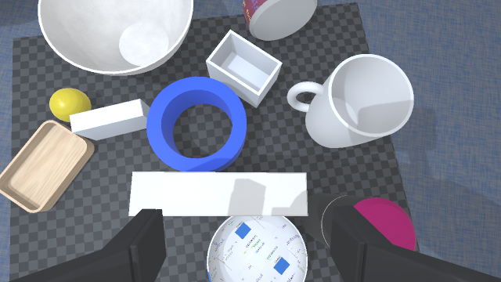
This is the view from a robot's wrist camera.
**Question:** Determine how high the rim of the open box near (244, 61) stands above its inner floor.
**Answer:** around 4.1 cm

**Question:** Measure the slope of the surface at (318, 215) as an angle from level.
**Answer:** around 90 degrees

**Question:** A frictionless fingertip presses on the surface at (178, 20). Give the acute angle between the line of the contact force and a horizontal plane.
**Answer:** around 34 degrees

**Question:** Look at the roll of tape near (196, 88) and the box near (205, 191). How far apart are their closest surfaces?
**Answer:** around 0.4 cm

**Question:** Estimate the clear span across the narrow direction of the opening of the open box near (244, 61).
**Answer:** around 4.3 cm

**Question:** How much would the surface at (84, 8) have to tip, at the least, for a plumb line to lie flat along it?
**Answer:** around 32 degrees

